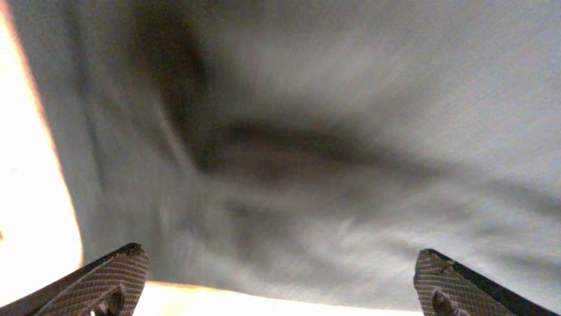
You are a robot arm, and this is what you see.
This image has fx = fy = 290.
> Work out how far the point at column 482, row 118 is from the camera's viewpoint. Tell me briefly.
Along the camera's viewing axis, the point at column 482, row 118 is 116 mm out.
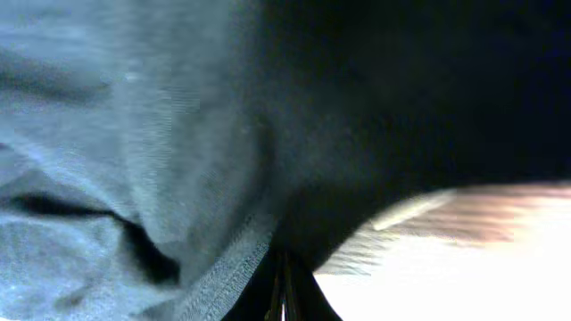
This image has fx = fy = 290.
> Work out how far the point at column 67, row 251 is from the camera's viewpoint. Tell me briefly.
Along the camera's viewing axis, the point at column 67, row 251 is 122 mm out.
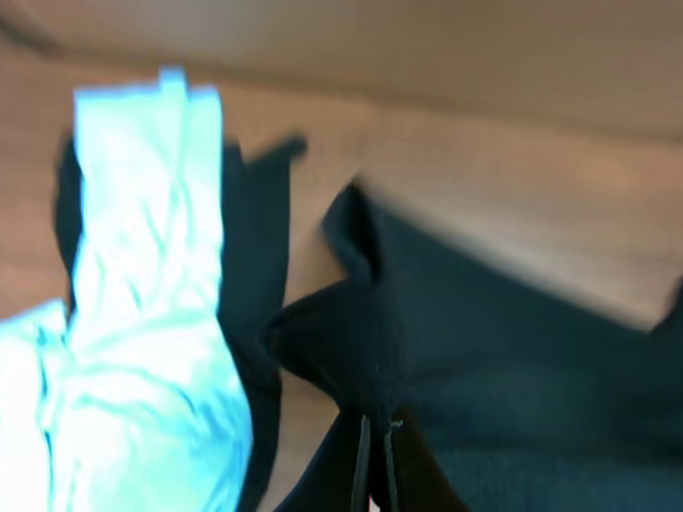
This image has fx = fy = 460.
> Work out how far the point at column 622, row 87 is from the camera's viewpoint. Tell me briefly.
Along the camera's viewing axis, the point at column 622, row 87 is 483 mm out.
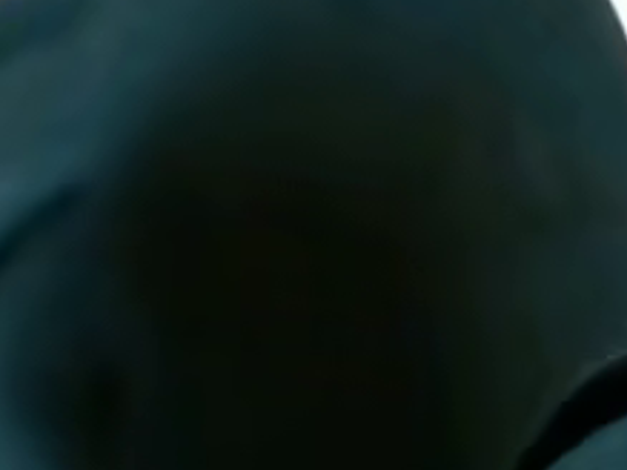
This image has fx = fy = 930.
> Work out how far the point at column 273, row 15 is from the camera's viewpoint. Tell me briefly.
Along the camera's viewing axis, the point at column 273, row 15 is 222 mm out.
